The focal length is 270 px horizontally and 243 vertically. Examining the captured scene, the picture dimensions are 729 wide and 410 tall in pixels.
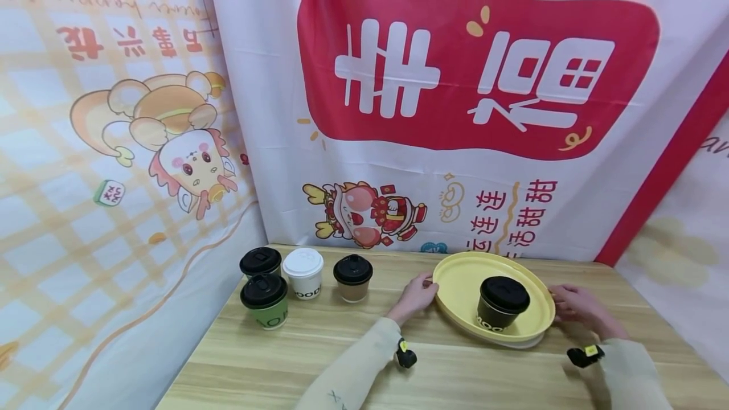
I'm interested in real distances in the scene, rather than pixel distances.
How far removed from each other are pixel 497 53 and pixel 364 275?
0.567 meters

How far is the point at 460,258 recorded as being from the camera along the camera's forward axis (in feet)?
2.272

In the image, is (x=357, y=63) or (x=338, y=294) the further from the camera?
(x=338, y=294)

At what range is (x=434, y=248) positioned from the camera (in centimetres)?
83.1

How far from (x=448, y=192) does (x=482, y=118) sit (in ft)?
0.701

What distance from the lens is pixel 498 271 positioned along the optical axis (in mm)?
685

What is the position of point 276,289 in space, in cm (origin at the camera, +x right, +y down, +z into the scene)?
(-18.7, 19.0, 54.8)

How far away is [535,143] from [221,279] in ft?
2.678

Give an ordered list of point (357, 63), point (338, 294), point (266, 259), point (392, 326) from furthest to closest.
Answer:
point (338, 294)
point (266, 259)
point (357, 63)
point (392, 326)

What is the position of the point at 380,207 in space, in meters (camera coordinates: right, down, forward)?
(0.028, 0.008, 0.749)

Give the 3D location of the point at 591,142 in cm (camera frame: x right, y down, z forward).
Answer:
(47.3, -14.6, 58.5)

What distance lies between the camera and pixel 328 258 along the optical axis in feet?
2.618

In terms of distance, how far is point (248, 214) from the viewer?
0.773m

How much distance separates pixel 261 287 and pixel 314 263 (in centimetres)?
12.2

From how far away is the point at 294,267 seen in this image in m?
0.614

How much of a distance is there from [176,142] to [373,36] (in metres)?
0.438

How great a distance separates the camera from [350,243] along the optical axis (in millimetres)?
861

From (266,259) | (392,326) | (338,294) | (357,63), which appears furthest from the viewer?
(338,294)

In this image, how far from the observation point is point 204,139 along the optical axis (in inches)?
23.54

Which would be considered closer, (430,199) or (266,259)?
(266,259)

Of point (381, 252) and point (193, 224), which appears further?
point (381, 252)

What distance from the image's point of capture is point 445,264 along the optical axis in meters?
0.683

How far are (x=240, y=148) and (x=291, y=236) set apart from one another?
0.313 meters
